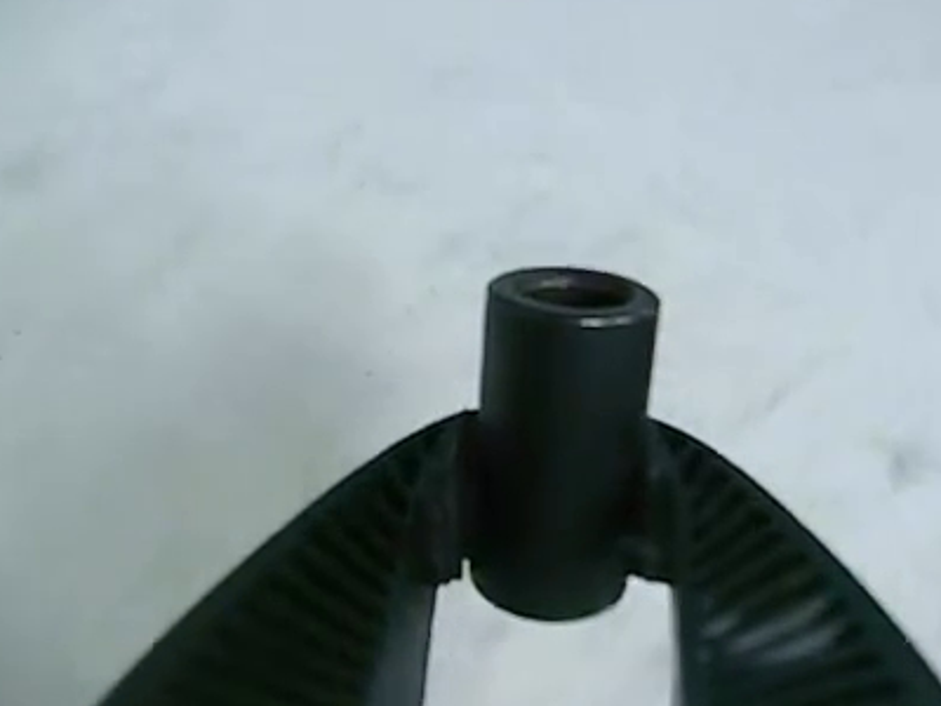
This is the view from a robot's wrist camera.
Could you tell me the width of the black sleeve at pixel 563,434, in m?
0.020 metres
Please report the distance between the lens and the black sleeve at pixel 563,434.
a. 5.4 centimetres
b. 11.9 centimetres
b
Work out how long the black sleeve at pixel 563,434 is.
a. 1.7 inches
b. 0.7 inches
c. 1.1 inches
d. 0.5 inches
a
